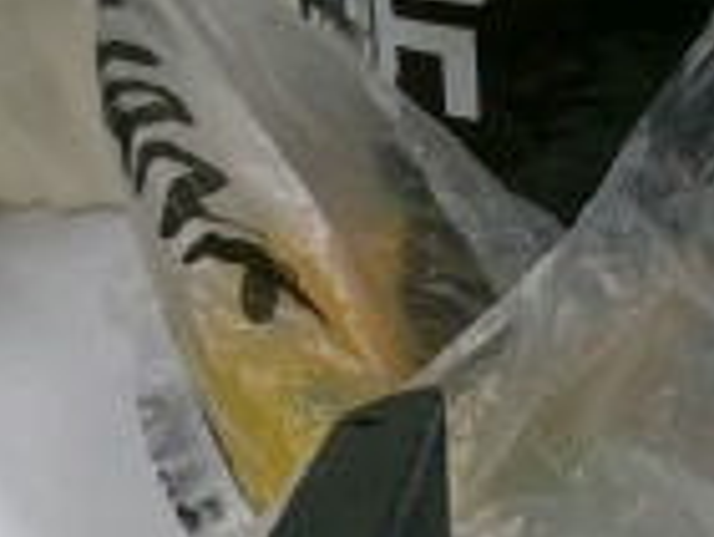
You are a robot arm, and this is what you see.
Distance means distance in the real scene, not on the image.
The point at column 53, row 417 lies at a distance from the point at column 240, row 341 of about 129 millimeters.
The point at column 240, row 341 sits 182 millimeters from the camera.
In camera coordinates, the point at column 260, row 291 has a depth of 182 millimeters.
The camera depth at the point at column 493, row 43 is 130 millimeters.
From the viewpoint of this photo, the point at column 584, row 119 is 132 millimeters away.
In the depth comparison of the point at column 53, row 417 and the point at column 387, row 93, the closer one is the point at column 387, row 93.
